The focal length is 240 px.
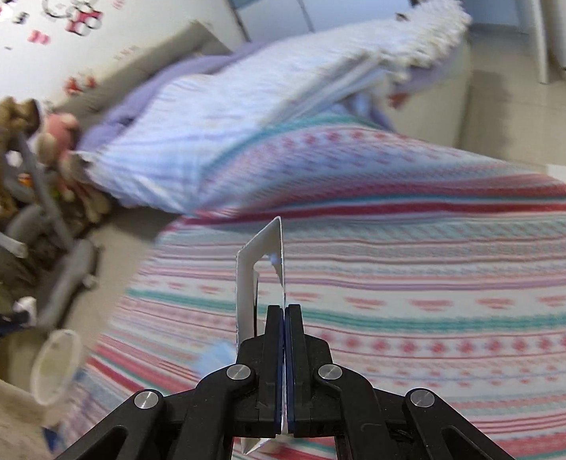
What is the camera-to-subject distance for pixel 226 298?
1.080 feet

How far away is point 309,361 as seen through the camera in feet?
0.263

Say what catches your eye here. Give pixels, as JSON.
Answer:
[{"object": "flattened blue-and-white carton", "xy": [261, 267]}]

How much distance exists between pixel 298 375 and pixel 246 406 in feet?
0.063

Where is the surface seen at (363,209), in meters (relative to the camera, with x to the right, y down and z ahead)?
(0.104, -0.027, 0.328)

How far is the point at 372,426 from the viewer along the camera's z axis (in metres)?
0.049

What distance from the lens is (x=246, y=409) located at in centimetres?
6.2

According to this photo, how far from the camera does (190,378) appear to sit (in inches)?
10.18

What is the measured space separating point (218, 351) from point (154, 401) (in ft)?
0.793

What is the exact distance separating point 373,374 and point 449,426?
0.187 meters

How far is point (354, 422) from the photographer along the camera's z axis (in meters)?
0.052

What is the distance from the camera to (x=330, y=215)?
1.147ft

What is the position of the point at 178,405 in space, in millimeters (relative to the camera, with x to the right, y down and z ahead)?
(-31, 51, 60)

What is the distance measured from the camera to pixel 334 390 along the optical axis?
0.065m

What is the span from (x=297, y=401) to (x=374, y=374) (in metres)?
0.184
